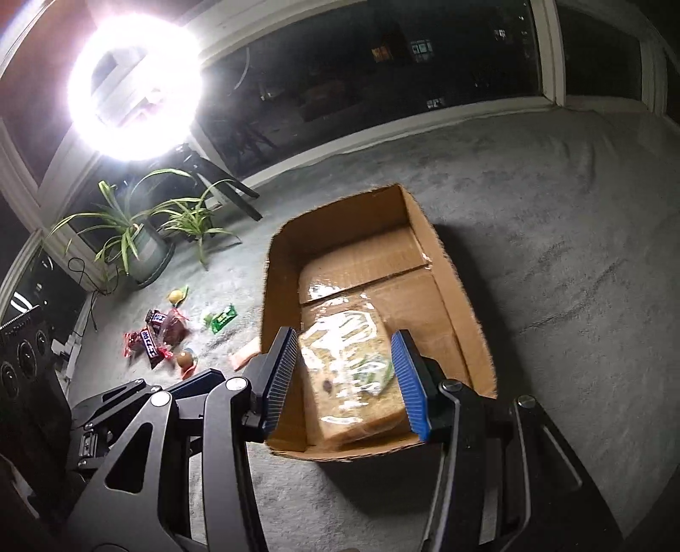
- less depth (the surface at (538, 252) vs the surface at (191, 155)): the surface at (538, 252)
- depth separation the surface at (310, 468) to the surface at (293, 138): 0.339 m
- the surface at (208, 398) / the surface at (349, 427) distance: 0.137 m
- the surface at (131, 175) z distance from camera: 0.441 m
